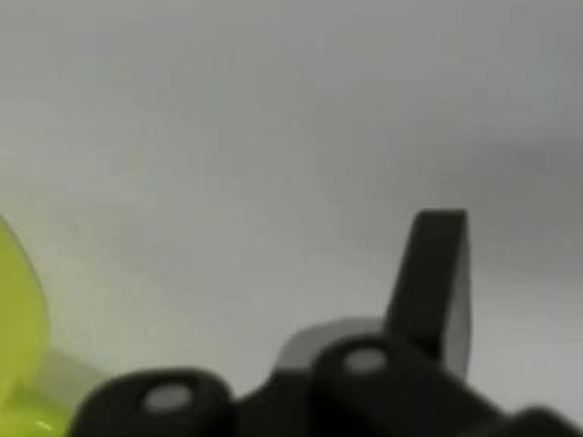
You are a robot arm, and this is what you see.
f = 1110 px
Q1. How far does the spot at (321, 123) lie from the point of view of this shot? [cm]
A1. approx. 20.0 cm

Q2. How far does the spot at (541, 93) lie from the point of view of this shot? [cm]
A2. approx. 18.2 cm

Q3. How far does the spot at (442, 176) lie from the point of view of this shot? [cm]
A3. approx. 19.9 cm

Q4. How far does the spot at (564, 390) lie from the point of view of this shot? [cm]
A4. approx. 21.9 cm

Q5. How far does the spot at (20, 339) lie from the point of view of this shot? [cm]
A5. approx. 23.9 cm

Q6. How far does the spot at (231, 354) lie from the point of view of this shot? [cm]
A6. approx. 24.1 cm

